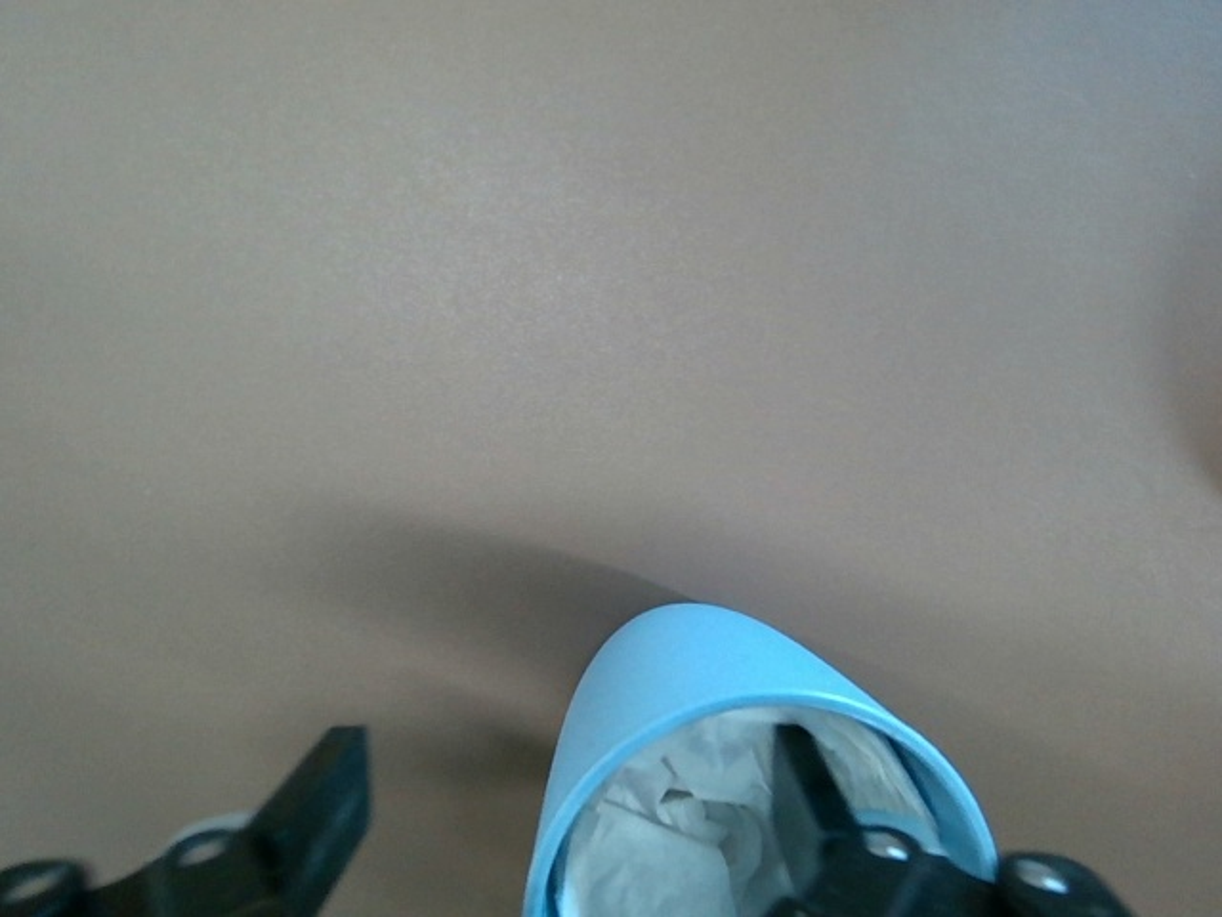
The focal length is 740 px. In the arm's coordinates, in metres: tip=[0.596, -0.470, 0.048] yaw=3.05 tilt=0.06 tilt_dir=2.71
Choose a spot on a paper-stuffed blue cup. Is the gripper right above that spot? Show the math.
Paper-stuffed blue cup: pixel (680, 669)
Where the gripper would land: (570, 746)
Error right in the picture ≈ 0.023 m
Error up in the picture ≈ 0.019 m
Picture right, in the arm's axes = (cos(yaw), sin(yaw)) = (cos(3.05), sin(3.05)) = (-0.996, 0.091)
Picture up, in the arm's axes = (-sin(yaw), cos(yaw)) = (-0.091, -0.996)
Move = error right · picture right + error up · picture up = 0.023 · (-0.996, 0.091) + 0.019 · (-0.091, -0.996) = (-0.025, -0.017) m
Target = tip + move = (0.596, -0.470) + (-0.025, -0.017) = (0.571, -0.487) m
Distance to move = √((-0.025)² + (-0.017)²) = 0.030 m
Lined up (within 0.02 m)? 0.030 ≥ 0.02, so no
